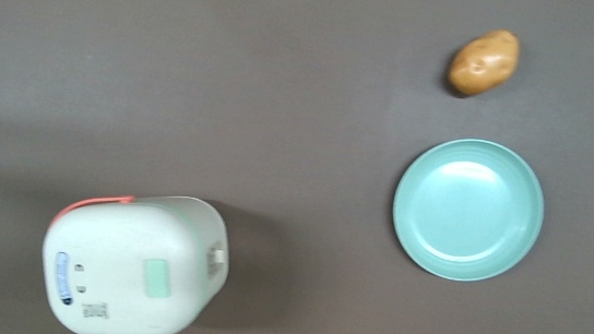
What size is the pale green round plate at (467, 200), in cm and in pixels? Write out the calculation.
Actual size ~ 20.2 cm
Opposite edges: (393, 209), (543, 209)
Size in the image = 543 - 393 = 150 px
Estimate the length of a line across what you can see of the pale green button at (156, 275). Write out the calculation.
Actual size ~ 4.4 cm
Opposite edges: (155, 258), (158, 297)
Size in the image = sqrt((158 - 155)**2 + (297 - 258)**2) = 39 px
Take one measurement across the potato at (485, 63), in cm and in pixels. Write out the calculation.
Actual size ~ 6.4 cm
Opposite edges: (474, 41), (496, 86)
Size in the image = sqrt((496 - 474)**2 + (86 - 41)**2) = 50 px
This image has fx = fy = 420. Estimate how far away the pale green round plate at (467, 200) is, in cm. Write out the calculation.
Depth = focal length * actual size / size in the image = 420 * 20.2 / 150 = 56.6 cm
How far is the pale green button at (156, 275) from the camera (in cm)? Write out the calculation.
Depth = focal length * actual size / size in the image = 420 * 4.4 / 39 = 47.4 cm
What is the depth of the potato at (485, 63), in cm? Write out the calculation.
Depth = focal length * actual size / size in the image = 420 * 6.4 / 50 = 53.8 cm
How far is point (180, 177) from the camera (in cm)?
64.7
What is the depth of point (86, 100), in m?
0.650
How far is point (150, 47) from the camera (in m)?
0.628
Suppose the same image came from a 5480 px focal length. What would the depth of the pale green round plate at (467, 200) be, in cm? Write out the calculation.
Depth = focal length * actual size / size in the image = 5480 * 20.2 / 150 = 738.0 cm
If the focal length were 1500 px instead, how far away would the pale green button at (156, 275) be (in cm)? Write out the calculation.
Depth = focal length * actual size / size in the image = 1500 * 4.4 / 39 = 169.2 cm
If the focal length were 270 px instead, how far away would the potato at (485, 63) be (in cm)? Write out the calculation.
Depth = focal length * actual size / size in the image = 270 * 6.4 / 50 = 34.6 cm
